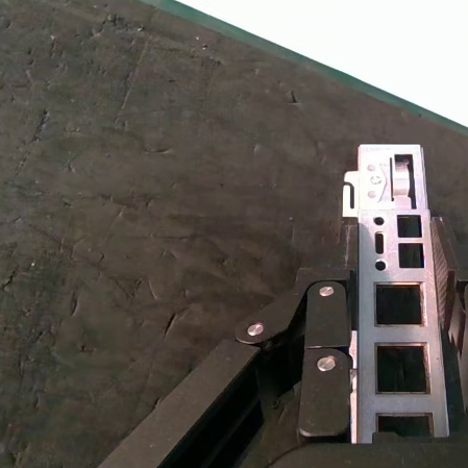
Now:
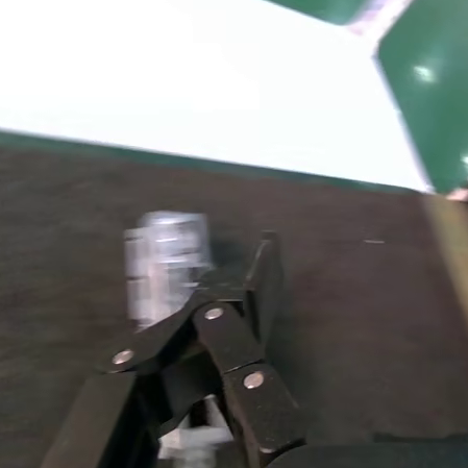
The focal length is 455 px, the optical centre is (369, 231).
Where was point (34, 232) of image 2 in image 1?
[248, 146]
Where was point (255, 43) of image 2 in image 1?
[444, 10]
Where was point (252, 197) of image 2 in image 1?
out of view
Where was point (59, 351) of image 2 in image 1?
[260, 306]
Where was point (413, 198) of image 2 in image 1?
out of view
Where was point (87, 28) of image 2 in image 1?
out of view
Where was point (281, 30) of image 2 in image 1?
out of view
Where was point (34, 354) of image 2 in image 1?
[232, 303]
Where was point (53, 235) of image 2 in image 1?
[268, 154]
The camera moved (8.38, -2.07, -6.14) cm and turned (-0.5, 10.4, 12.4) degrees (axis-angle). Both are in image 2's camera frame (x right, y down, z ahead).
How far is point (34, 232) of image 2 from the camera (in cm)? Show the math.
Match in image 1: (248, 146)
Lens distortion: small
Without the rotation = (248, 146) rotated by (0.5, -10.4, -12.4) degrees = (137, 175)
Shift in x = 137 - 34 = 103 px
Pixels from centre = 137 - 369 = -232 px
Depth = (focal length * move right - pixels from centre * move ahead) / shift = (455 * 8.38 - (-232) * (-6.14)) / 103 = (3812.9 - 1424.48) / 103 = 2388.42 / 103 = 23.2 cm
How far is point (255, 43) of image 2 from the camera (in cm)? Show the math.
Match in image 1: (444, 10)
Lens distortion: small
Without the rotation = (444, 10) rotated by (0.5, -10.4, -12.4) degrees = (312, 4)
Shift in x = 312 - 255 = 57 px
Pixels from centre = 312 - 369 = -57 px
Depth = (focal length * move right - pixels from centre * move ahead) / shift = (455 * 8.38 - (-57) * (-6.14)) / 57 = (3812.9 - 349.98) / 57 = 3462.92 / 57 = 60.8 cm
